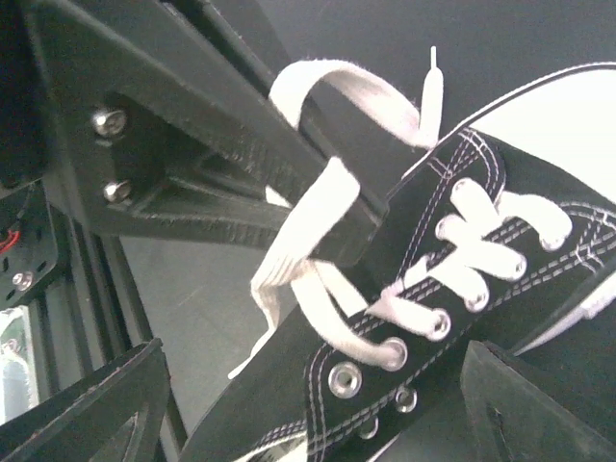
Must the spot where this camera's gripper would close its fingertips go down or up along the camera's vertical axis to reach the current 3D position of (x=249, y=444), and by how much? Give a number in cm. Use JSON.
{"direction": "down", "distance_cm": 4.9}

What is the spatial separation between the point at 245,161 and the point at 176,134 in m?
0.03

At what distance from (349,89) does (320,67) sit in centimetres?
1.6

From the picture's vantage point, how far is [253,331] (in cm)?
20.5

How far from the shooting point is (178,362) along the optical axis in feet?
0.72

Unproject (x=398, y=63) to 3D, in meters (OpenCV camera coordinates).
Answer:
(0.059, -0.105, 0.233)

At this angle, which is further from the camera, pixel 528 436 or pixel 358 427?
pixel 358 427

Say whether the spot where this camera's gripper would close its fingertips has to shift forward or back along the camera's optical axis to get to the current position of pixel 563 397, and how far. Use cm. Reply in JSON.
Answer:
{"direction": "back", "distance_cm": 3.3}

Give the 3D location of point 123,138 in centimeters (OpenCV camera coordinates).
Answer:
(-4.1, -2.1, 8.5)

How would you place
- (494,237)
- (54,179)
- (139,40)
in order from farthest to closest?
1. (494,237)
2. (54,179)
3. (139,40)

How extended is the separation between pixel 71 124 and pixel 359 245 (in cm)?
6.9

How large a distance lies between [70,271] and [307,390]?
252mm

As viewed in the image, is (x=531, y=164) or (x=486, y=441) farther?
(x=531, y=164)

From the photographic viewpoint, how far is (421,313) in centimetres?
11.6

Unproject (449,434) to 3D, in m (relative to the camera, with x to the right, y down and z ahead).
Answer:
(0.058, 0.082, 0.151)

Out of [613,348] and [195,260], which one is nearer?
[613,348]

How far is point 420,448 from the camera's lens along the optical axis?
153 mm

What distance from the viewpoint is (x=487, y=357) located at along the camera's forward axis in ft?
0.27

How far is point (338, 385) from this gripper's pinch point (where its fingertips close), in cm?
2.5

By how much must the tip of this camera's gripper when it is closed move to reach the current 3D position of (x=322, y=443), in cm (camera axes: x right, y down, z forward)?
(0.3, 3.1, 1.9)

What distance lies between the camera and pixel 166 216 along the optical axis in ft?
0.32

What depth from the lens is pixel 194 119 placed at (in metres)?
0.07

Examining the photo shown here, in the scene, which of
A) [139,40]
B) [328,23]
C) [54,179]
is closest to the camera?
[139,40]

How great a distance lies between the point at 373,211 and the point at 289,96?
32mm

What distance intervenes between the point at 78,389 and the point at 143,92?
0.06m

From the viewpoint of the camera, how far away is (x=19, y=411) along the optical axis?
25.3 centimetres

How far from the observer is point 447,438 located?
15.0 centimetres
